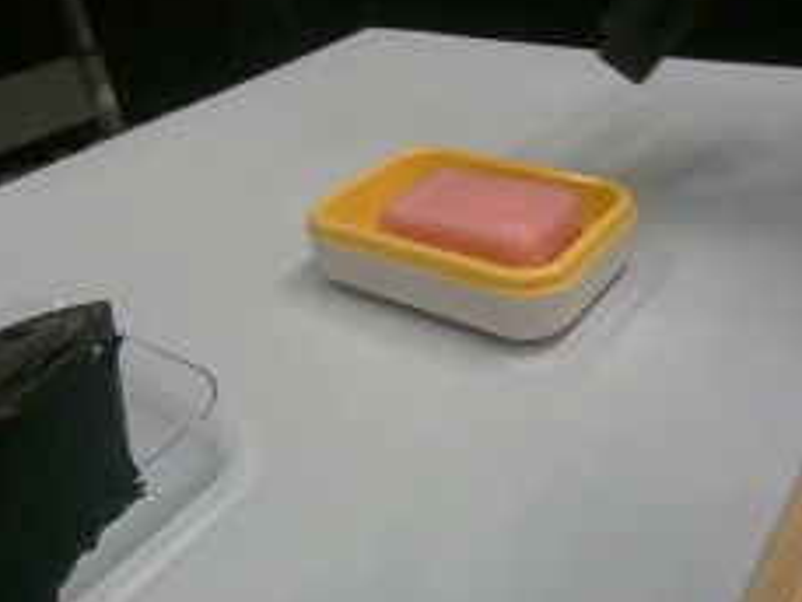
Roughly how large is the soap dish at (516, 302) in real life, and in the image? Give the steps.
Actual span ≈ 13.6 cm
Edges: (315, 207), (616, 271)
Span in pixels = √((616 − 315)² + (271 − 207)²) = 308 px
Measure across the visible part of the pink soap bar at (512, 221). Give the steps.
Actual span ≈ 7.9 cm
Edges: (399, 193), (576, 237)
Span in pixels = √((576 − 399)² + (237 − 193)²) = 182 px
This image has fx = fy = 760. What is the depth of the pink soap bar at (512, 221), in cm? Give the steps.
Distance from the camera = focal length × actual span / span in pixels = 760 × 7.9 / 182 = 33.0 cm
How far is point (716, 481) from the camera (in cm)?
23.9
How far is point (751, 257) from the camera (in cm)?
34.2
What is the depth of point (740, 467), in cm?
24.2
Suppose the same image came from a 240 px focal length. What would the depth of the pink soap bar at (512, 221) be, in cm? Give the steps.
Distance from the camera = focal length × actual span / span in pixels = 240 × 7.9 / 182 = 10.4 cm
